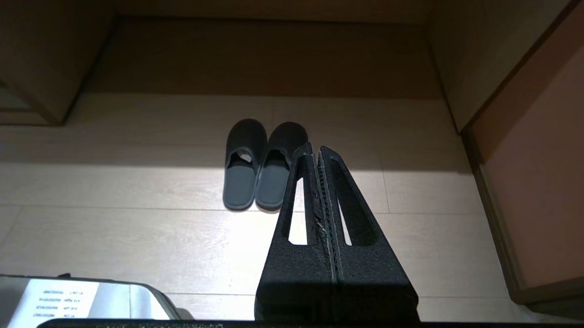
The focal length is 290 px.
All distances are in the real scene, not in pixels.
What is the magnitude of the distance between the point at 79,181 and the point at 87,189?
0.040 meters

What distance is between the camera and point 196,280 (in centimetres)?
65.1

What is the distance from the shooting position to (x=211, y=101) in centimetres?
91.3

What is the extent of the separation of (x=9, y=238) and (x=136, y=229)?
292 mm

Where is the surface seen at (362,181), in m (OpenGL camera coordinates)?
(0.182, -0.047, -0.782)

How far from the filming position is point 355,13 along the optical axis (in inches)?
43.03

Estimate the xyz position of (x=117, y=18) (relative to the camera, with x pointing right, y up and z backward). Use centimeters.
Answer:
(-66.5, 54.7, -110.0)

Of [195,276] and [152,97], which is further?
[152,97]

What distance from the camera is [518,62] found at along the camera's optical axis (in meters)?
0.636

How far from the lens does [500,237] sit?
27.08 inches

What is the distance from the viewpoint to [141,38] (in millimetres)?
1054

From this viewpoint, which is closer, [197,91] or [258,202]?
[258,202]

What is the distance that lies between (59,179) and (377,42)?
1084 mm

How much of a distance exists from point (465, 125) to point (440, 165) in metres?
0.136

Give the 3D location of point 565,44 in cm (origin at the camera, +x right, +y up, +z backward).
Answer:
(50.7, 22.2, -54.5)

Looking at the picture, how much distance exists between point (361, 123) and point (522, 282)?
1.782ft

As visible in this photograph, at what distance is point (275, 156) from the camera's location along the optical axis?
0.793 meters

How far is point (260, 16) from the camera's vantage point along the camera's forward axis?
1102mm

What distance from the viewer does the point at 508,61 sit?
2.183 feet

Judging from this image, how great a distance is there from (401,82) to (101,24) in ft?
3.416
